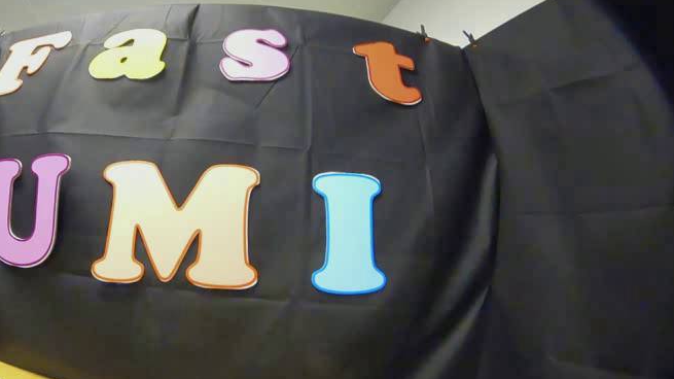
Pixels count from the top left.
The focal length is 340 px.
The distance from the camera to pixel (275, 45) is 96.0cm.
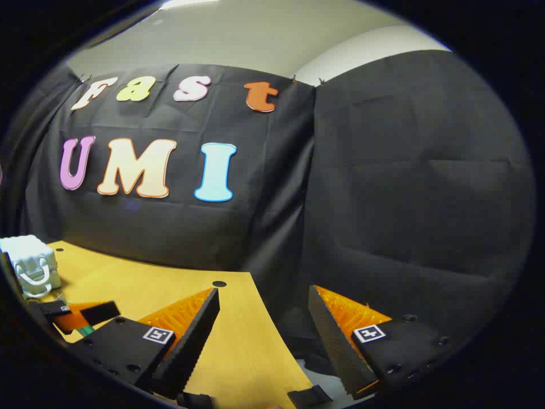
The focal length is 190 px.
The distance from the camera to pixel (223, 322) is 40.3cm.
